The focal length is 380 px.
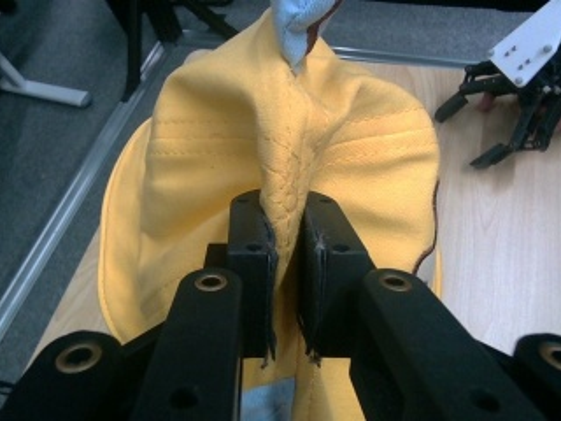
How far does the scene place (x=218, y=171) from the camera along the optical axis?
129 millimetres

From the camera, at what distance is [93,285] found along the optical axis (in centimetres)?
47.0

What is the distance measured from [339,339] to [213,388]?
0.04m

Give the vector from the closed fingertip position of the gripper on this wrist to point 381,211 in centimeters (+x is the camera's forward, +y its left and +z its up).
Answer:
(2.2, -3.6, 0.7)

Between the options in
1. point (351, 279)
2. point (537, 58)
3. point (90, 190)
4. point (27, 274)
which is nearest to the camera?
point (351, 279)

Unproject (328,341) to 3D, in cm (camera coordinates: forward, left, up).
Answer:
(8.4, -1.0, -2.8)

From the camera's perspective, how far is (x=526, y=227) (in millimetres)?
449

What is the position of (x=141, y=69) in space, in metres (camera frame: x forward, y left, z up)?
(1.538, 0.583, 0.589)

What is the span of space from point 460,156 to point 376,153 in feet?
1.36

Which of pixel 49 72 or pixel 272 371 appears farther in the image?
pixel 49 72

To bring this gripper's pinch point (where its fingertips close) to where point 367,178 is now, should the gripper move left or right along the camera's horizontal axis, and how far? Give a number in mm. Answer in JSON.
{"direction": "right", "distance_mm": 31}

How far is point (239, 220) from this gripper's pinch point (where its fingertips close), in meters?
0.02

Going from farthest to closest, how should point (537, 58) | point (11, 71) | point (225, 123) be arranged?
point (11, 71) → point (537, 58) → point (225, 123)

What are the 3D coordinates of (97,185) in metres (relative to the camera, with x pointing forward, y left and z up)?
(1.297, 0.652, 0.090)

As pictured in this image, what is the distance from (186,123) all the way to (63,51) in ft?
6.39

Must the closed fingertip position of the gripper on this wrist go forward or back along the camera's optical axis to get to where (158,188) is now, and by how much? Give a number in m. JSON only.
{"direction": "forward", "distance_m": 0.020}

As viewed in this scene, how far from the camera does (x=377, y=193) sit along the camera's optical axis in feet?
0.45

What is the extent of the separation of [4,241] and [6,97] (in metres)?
0.74

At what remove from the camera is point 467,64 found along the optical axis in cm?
137.8

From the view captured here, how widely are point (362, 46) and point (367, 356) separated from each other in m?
1.57

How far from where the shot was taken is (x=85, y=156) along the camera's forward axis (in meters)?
1.36

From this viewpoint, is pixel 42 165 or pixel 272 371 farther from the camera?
pixel 42 165

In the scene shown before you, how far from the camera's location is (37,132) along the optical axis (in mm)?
1449

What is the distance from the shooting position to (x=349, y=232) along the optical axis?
8.9 cm

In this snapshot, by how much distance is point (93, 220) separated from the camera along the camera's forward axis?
1235 mm

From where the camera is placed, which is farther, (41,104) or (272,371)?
(41,104)

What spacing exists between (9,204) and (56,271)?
375 mm
